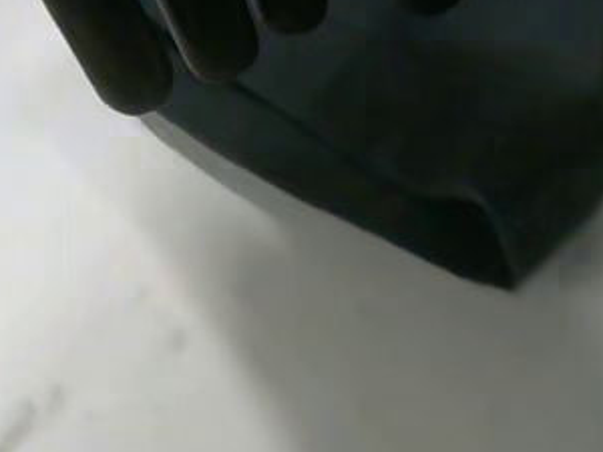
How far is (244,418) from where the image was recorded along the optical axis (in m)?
0.187

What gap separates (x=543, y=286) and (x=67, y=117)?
0.689 feet

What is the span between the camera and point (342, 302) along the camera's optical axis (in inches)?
7.54

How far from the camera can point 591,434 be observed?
150mm

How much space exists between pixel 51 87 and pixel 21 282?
0.355 ft

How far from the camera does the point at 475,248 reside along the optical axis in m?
0.180

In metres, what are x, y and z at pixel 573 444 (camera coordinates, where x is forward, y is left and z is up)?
(0.151, -0.052, -0.041)

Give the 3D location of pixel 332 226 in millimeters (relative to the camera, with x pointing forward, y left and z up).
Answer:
(206, -8, 0)

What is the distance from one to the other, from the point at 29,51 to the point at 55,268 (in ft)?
0.516

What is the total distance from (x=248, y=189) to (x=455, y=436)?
0.325 feet

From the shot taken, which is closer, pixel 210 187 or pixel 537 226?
pixel 537 226

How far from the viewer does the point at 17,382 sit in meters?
0.234

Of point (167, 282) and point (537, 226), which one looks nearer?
point (537, 226)

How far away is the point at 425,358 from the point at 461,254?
26 millimetres

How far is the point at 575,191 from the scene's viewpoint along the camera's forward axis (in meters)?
0.174

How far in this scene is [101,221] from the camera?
25.9 centimetres

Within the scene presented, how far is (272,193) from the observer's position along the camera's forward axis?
0.225m

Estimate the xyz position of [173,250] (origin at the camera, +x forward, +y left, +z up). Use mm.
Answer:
(232, 36, -6)

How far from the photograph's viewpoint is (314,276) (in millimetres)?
200

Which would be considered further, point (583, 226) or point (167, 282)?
point (167, 282)
